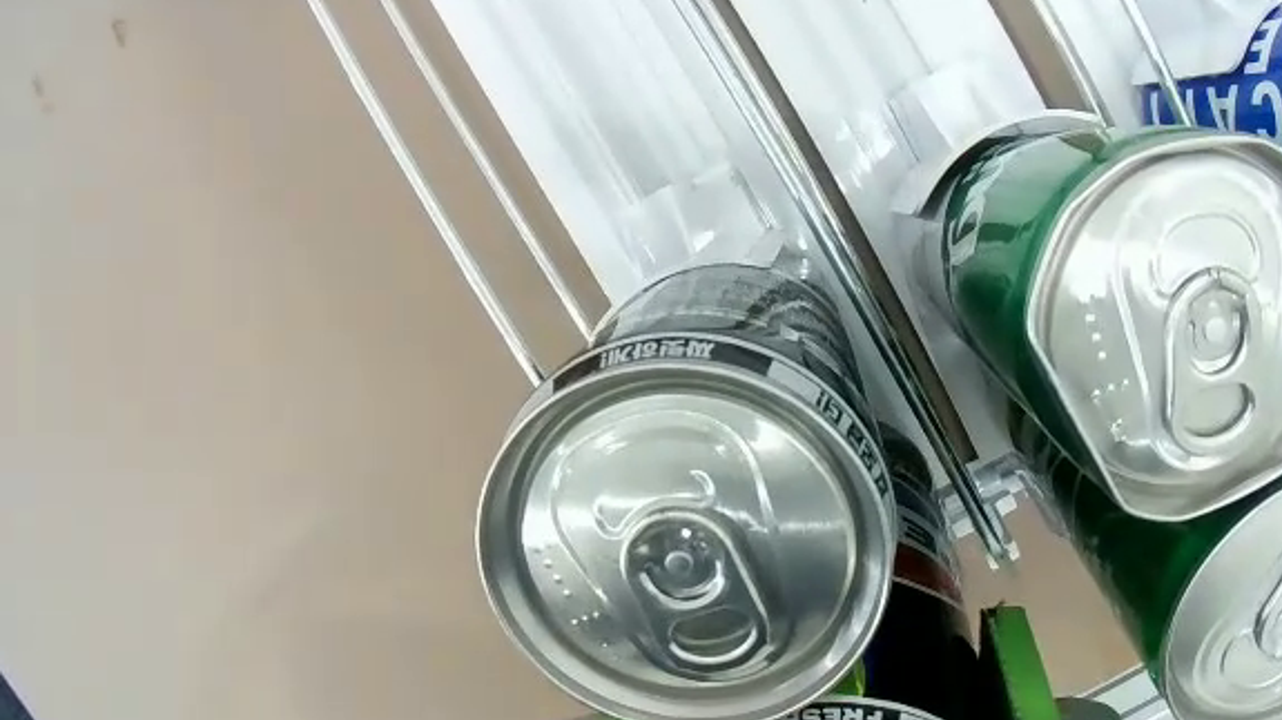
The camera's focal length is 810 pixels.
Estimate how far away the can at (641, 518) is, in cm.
10.3
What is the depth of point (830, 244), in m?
0.222
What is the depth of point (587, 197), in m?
0.225
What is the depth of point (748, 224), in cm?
22.3
